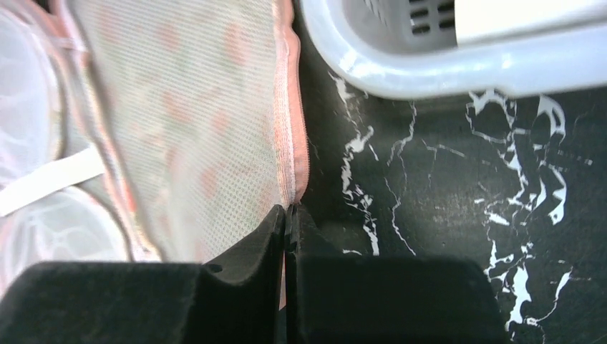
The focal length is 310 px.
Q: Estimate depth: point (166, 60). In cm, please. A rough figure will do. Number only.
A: 23
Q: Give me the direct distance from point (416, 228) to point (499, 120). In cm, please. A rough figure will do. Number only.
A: 9
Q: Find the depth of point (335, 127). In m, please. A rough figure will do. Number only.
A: 0.22
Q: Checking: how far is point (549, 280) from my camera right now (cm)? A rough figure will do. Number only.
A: 19
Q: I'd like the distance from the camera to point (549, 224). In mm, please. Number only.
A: 191
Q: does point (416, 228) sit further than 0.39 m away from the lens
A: no
